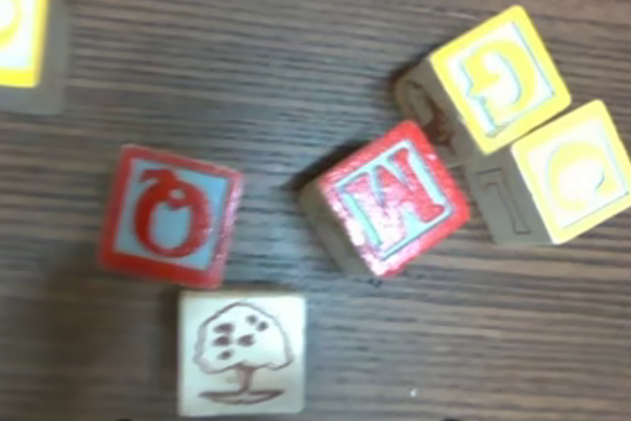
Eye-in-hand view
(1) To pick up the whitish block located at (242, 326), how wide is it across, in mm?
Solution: 30 millimetres
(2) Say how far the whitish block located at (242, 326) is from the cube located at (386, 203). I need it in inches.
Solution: 1.8 inches
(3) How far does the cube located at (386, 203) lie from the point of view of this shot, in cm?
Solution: 14.6 centimetres
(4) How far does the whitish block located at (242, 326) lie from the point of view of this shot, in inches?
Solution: 5.6 inches
